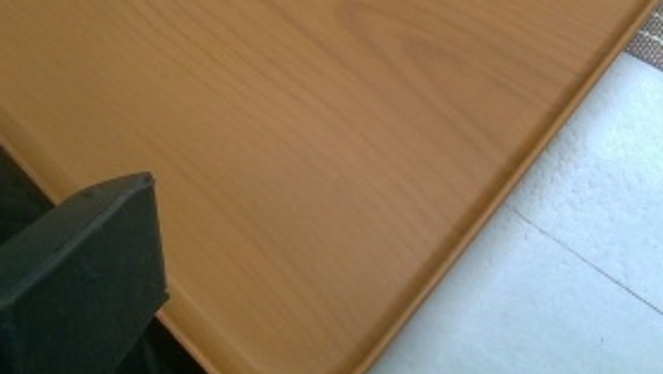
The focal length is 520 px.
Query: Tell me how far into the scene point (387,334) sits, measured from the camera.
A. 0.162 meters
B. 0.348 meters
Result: A.
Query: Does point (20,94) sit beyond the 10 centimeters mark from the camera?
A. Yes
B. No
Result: A.
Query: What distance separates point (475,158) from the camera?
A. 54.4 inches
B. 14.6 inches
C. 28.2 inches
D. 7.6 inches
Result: D.
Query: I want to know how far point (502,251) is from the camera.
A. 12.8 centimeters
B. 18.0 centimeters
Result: B.
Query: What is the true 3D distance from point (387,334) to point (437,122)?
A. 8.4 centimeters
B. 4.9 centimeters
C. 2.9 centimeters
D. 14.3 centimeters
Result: A.
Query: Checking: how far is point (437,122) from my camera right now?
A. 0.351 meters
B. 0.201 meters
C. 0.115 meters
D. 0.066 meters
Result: B.
